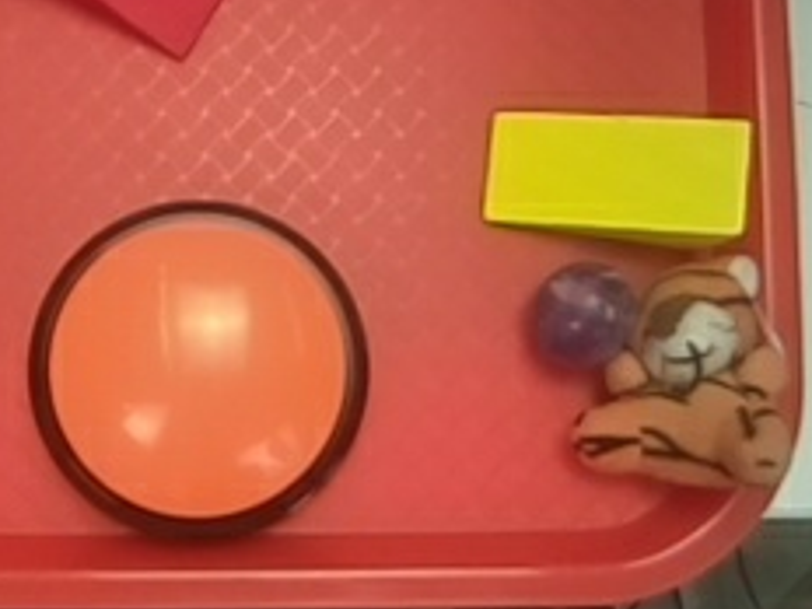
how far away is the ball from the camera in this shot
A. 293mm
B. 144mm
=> A.
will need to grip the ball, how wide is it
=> 26mm.
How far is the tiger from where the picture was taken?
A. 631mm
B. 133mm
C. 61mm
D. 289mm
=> D.
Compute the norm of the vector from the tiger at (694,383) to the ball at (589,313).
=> 31mm.
